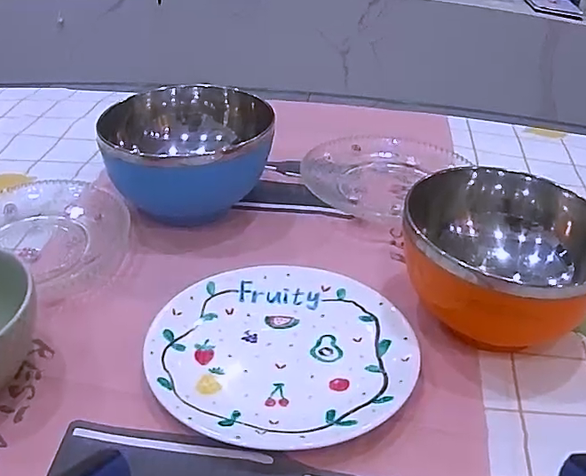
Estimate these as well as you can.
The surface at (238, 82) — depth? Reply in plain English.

The distance from the camera to the surface at (238, 82) comes out to 1794 millimetres.

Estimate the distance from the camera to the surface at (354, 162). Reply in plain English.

The surface at (354, 162) lies at roughly 545 millimetres from the camera.

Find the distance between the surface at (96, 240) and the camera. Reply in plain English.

From where the picture was taken, the surface at (96, 240) is about 450 millimetres away.

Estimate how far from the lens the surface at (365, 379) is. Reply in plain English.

The distance from the camera to the surface at (365, 379) comes out to 337 millimetres.

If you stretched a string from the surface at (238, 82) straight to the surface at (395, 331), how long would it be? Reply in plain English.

Between the surface at (238, 82) and the surface at (395, 331), the distance is 1523 millimetres.

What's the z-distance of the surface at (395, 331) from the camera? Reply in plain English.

The range from the camera to the surface at (395, 331) is 363 millimetres.

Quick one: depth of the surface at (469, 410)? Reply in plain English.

Looking through the camera, the surface at (469, 410) is about 328 millimetres away.

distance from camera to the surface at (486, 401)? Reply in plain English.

In camera coordinates, the surface at (486, 401) has a depth of 332 millimetres.

